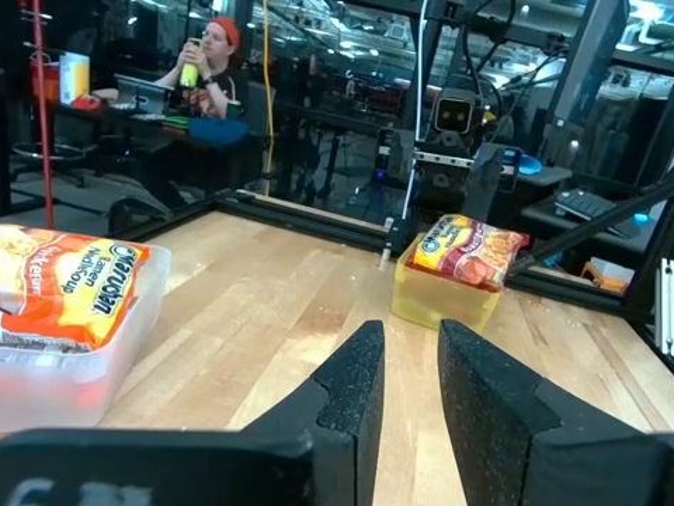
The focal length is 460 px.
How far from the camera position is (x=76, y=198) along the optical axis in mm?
3050

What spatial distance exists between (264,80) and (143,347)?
2223mm

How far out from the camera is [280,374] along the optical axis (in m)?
0.410

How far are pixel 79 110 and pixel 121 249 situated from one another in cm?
197.2

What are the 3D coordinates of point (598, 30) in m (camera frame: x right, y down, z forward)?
(0.587, -0.499, 0.978)

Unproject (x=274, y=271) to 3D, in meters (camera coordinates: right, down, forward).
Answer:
(-0.083, 0.026, 0.618)

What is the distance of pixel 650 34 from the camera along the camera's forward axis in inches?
122.21

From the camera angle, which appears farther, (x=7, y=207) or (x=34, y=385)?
(x=7, y=207)

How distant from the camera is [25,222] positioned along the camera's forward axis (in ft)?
8.411

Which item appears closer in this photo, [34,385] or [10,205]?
[34,385]

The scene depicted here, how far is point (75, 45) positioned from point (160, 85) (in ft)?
1.946

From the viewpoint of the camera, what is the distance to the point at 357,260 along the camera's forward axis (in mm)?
725

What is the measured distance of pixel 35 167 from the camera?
318.0cm

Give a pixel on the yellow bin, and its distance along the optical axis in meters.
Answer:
(447, 298), 0.527 meters

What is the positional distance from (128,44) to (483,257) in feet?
10.894

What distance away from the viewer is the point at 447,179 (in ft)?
1.942

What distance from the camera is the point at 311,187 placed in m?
3.403

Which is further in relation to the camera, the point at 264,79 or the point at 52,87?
the point at 264,79

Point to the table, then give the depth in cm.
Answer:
(292, 323), 50.2 cm
